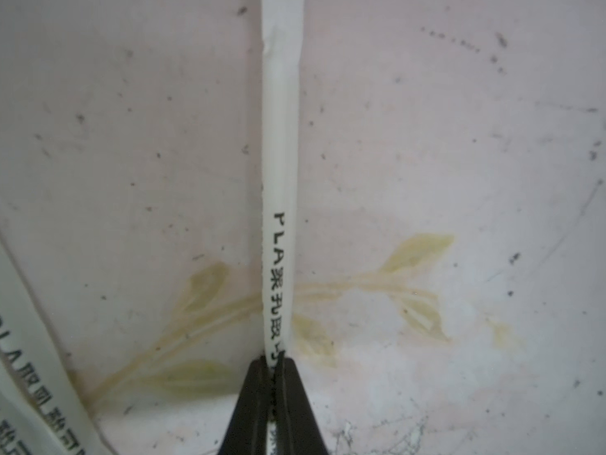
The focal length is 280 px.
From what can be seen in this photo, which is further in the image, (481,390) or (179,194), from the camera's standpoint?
(481,390)

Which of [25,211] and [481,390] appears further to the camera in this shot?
[481,390]

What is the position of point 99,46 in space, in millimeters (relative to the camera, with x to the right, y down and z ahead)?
(-50, -42, 61)

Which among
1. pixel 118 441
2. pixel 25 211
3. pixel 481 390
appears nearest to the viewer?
pixel 25 211

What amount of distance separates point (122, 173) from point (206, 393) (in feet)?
0.228

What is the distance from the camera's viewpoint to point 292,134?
77 millimetres

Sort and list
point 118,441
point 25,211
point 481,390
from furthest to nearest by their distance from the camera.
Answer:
point 481,390
point 118,441
point 25,211

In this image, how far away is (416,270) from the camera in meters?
0.100

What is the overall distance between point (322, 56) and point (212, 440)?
0.119m

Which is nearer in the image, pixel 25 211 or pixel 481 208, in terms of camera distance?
pixel 25 211

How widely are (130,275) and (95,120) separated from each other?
0.131 feet

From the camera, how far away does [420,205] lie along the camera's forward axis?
95 mm

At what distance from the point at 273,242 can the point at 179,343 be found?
0.042m

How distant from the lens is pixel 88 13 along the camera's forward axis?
59mm

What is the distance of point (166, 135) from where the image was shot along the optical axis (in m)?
0.070

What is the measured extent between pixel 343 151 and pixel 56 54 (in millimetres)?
77

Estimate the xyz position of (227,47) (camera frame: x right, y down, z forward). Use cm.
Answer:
(-2.0, -4.4, 6.9)

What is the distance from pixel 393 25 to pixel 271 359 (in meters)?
0.101

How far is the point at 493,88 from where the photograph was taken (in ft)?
0.303

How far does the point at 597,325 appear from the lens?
129mm

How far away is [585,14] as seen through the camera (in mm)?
96

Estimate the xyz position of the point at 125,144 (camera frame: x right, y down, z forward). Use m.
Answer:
(-0.047, -0.020, 0.067)

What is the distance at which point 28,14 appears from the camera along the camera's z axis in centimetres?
5.6
